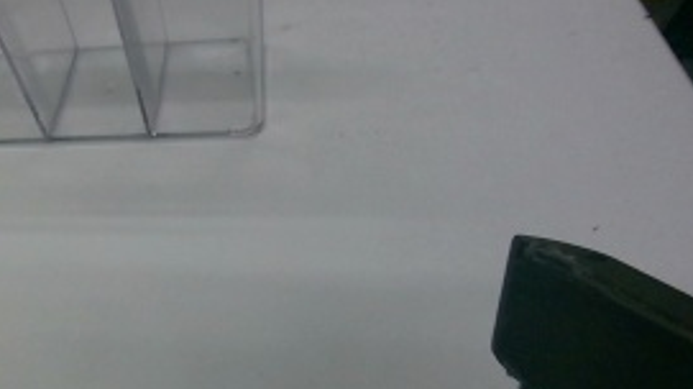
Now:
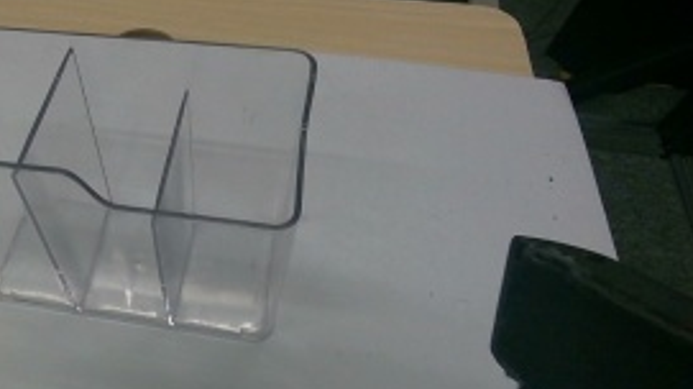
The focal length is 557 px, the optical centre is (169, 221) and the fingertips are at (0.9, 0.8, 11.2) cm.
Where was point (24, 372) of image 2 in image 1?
out of view
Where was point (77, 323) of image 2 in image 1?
[53, 154]
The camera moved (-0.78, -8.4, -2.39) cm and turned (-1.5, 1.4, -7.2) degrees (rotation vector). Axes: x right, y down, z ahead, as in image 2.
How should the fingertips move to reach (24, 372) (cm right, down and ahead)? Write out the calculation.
Same point in image 1: out of view, so can't triangulate
Depth by eye ≈ 23.5 cm
Right of the camera = (x - centre x) · depth / focal length = (24 - 169) · 23.5 / 557 = -6.1 cm
Down from the camera = (y - centre y) · depth / focal length = (372 - 221) · 23.5 / 557 = 6.4 cm
Offset = (right, down, depth) - fingertips = (-6.1, 6.4, 23.5) - (0.9, 0.8, 11.2) = (-7.0, 5.6, 12.3) cm
Between the fingers? no
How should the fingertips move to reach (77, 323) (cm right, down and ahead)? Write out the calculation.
Same point in image 1: (53, 154)
Lens distortion: small
Without the rotation = (53, 154) rotated by (1.5, -1.4, 7.2) degrees = (49, 124)
Disparity in y = 124 - 323 = -199 px
Pixels from centre = 124 - 221 = -97 px
Depth = (focal length · move down - pixels from centre · move ahead) / disparity = (557 · (-8.4) - (-97) · (-2.39)) / (-199) = (-4678.8 - 231.83) / (-199) = -4910.63 / (-199) = 24.7 cm
Right of the camera = (x - centre x) · depth / focal length = (77 - 169) · 24.7 / 557 = -4.1 cm
Down from the camera = (y - centre y) · depth / focal length = (323 - 221) · 24.7 / 557 = 4.5 cm
Offset = (right, down, depth) - fingertips = (-4.1, 4.5, 24.7) - (0.9, 0.8, 11.2) = (-5.0, 3.7, 13.5) cm
Between the fingers? no
